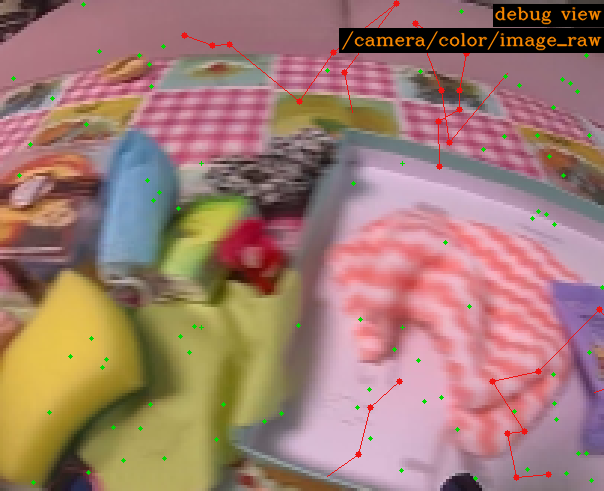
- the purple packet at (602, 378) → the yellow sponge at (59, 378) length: 266 mm
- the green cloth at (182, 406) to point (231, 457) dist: 33 mm
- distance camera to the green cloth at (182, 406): 172 mm
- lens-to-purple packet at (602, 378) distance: 171 mm
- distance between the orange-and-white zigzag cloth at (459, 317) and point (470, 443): 62 mm
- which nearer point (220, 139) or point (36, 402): Point (36, 402)
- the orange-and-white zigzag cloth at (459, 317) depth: 186 mm
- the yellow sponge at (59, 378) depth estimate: 151 mm
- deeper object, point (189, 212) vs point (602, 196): Point (602, 196)
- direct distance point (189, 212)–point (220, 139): 111 mm
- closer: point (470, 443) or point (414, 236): Point (470, 443)
